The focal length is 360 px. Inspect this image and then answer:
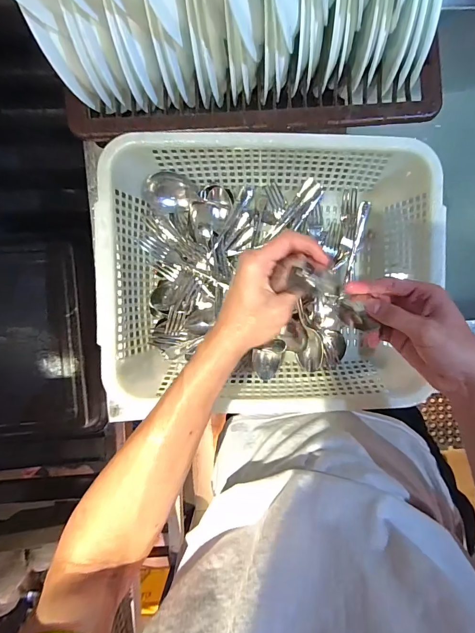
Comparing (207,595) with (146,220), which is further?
(146,220)

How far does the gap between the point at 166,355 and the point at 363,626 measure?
39.1 cm

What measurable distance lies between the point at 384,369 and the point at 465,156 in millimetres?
639

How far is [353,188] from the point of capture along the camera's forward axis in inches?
20.34

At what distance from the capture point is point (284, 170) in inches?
19.66

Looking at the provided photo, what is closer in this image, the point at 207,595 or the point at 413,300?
the point at 207,595

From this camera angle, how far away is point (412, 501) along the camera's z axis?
1.210 feet

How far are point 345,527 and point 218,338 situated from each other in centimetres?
20.4

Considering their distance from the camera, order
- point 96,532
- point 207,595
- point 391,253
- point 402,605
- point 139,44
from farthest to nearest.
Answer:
point 391,253 → point 139,44 → point 96,532 → point 207,595 → point 402,605

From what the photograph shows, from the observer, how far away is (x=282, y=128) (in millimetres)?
447

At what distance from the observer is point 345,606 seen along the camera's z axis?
0.26m

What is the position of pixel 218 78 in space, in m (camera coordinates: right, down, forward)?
(-0.020, -0.290, 0.424)

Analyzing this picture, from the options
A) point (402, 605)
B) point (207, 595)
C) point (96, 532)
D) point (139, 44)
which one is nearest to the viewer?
point (402, 605)

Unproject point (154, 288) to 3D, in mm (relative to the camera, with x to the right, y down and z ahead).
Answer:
(-119, -45, 556)

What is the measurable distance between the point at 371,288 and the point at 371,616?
25.9 centimetres

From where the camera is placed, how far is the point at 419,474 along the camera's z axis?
419 millimetres

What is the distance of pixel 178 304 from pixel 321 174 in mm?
283

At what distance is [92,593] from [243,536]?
0.12 m

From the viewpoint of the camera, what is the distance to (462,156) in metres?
0.79

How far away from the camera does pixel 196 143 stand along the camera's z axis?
0.46 m

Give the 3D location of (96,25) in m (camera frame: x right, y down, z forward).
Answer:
(-0.142, -0.302, 0.375)

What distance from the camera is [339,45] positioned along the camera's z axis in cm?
39.5
